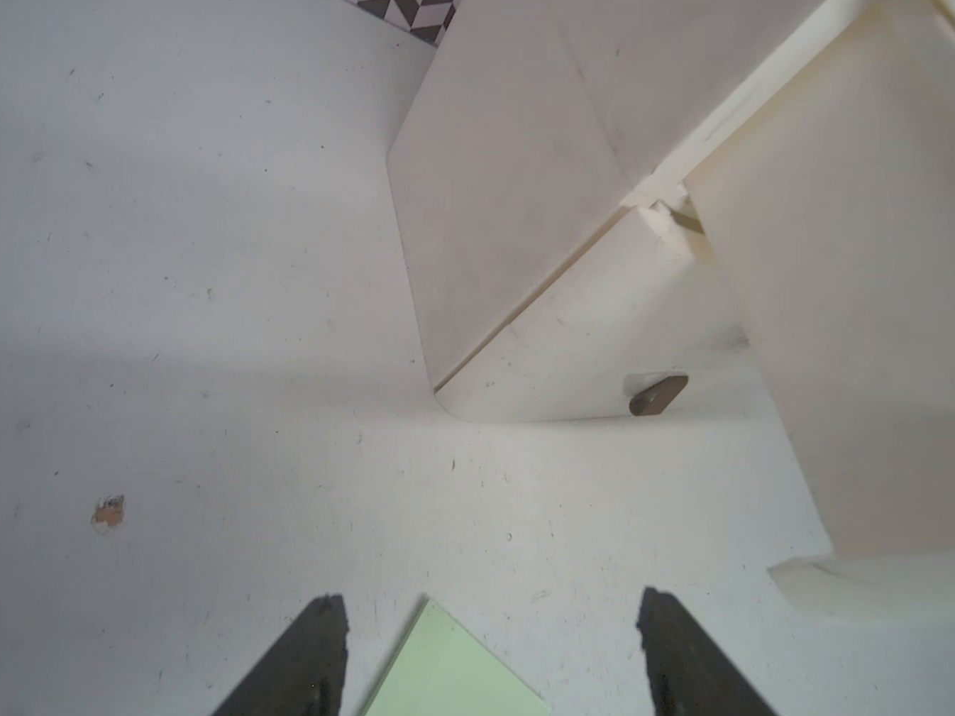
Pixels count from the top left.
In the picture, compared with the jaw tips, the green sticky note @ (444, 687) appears lower.
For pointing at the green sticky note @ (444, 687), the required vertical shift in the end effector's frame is down.
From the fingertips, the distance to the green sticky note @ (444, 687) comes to 148 millimeters.
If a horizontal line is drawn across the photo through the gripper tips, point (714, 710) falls below it.
